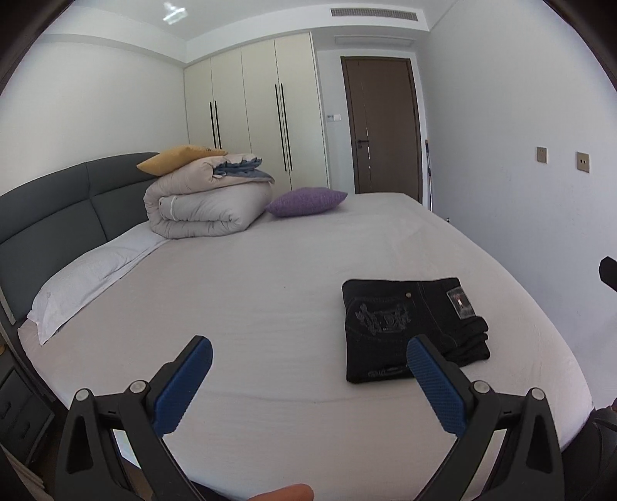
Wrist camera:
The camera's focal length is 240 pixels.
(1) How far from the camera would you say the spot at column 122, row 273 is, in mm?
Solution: 826 mm.
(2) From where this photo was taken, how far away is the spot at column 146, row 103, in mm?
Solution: 1477 mm.
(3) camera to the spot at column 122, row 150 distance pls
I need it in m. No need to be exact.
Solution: 1.34 m.
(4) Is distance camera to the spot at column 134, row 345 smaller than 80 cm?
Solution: Yes.
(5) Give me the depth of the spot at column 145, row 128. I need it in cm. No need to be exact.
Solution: 155 cm.
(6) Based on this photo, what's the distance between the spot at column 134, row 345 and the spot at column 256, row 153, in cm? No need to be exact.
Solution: 237 cm.
